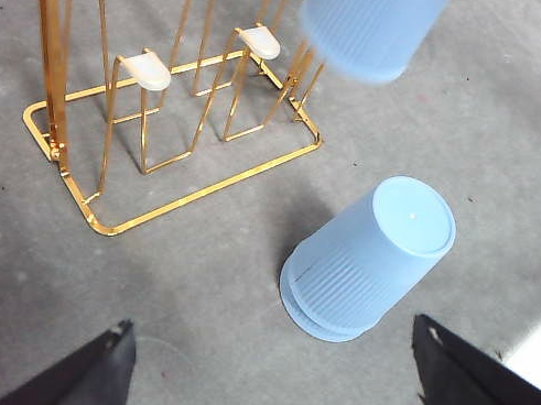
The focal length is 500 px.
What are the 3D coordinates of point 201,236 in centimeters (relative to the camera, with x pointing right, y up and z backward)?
(-5.6, -2.7, -40.4)

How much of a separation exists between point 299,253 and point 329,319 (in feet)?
0.180

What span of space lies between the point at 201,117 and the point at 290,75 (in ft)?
0.314

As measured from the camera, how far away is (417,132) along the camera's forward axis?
0.554m

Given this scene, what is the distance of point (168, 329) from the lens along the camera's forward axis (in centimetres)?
35.7

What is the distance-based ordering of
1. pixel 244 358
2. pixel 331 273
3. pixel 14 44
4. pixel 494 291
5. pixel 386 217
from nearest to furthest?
pixel 386 217 → pixel 331 273 → pixel 244 358 → pixel 14 44 → pixel 494 291

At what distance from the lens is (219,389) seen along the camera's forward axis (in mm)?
347

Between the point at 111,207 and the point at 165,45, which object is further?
the point at 165,45

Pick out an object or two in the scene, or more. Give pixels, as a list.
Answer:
- lifted cup (382, 9)

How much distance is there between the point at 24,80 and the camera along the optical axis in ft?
1.399

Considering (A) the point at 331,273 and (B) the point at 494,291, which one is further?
(B) the point at 494,291

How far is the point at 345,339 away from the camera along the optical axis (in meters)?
0.392

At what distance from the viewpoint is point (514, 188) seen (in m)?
0.556

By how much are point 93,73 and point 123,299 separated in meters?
0.216

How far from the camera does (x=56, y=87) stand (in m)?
0.322

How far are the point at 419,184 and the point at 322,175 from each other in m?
0.193

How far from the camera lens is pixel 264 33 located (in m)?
0.325

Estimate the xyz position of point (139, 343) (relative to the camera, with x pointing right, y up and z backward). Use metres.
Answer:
(-0.091, -0.098, -0.346)
